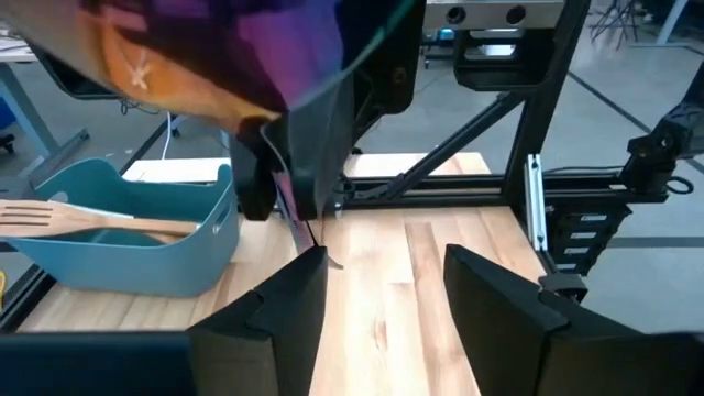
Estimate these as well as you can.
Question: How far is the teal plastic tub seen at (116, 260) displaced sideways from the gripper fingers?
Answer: That's 304 mm to the left.

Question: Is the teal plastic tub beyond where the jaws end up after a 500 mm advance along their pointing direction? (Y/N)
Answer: N

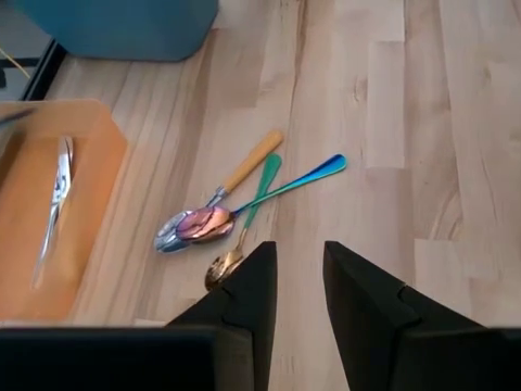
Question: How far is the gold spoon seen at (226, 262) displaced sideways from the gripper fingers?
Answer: That's 54 mm to the left.

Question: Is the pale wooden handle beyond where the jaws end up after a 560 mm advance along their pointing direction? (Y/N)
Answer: N

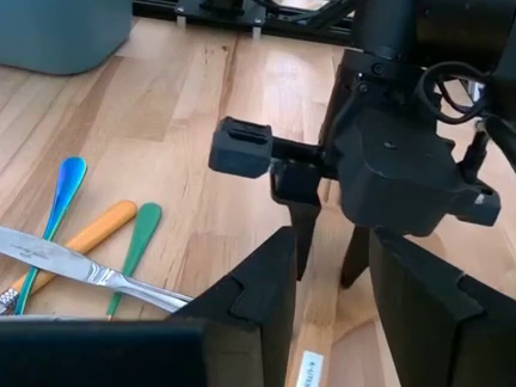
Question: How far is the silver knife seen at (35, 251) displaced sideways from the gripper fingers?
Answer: That's 184 mm to the left.

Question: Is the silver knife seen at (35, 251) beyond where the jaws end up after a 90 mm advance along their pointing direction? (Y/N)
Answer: Y

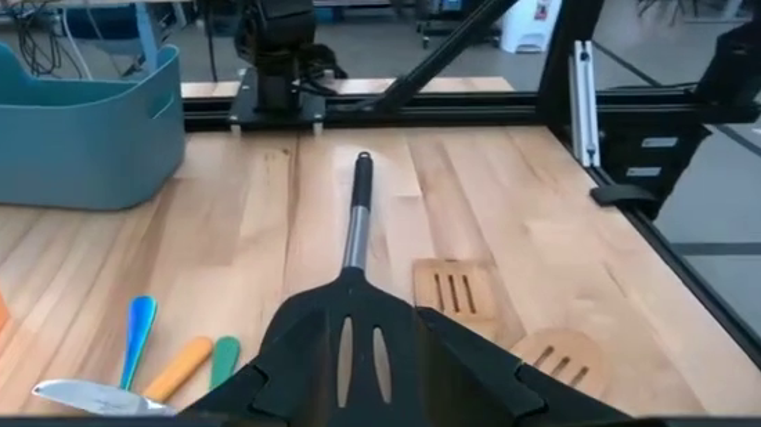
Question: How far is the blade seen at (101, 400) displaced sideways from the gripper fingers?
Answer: That's 153 mm to the left.

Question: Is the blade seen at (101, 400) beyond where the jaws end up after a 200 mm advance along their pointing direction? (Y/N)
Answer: N

